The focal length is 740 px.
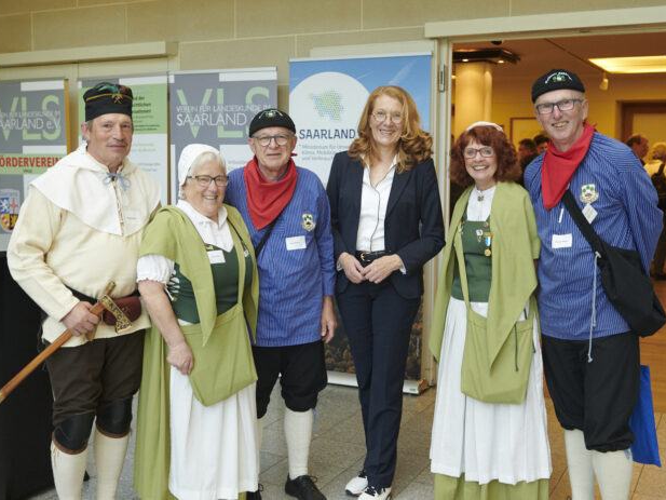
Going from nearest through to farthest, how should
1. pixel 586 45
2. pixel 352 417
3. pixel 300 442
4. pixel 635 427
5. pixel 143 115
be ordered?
1. pixel 635 427
2. pixel 300 442
3. pixel 352 417
4. pixel 143 115
5. pixel 586 45

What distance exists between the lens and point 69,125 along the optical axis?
20.6 ft

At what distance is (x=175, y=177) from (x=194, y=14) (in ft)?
4.17

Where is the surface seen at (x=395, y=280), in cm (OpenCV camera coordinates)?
(27, 13, 314)

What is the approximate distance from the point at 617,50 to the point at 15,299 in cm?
871

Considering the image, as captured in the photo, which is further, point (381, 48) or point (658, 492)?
point (381, 48)

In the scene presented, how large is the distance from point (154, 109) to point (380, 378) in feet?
11.2

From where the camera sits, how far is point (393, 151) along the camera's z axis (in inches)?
127

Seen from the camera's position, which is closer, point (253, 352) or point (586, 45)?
point (253, 352)

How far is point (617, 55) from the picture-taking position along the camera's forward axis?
33.4 ft

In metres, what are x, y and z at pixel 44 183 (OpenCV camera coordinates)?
(-1.02, -0.24, 2.60)

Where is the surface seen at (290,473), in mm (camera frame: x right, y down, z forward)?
(-191, 1014, 3340)

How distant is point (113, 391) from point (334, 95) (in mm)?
2807

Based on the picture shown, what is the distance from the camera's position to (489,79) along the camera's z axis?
871cm

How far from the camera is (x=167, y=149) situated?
5.74 m

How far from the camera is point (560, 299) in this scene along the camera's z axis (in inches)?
108

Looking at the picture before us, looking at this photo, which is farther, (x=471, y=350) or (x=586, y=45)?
(x=586, y=45)

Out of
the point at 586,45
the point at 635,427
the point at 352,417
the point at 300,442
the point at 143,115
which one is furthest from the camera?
the point at 586,45

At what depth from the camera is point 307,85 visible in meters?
5.06

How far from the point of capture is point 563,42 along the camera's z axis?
8871 mm

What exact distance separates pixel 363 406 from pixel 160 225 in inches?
51.5

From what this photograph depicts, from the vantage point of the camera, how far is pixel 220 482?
2.82 meters

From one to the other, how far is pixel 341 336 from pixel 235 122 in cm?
173
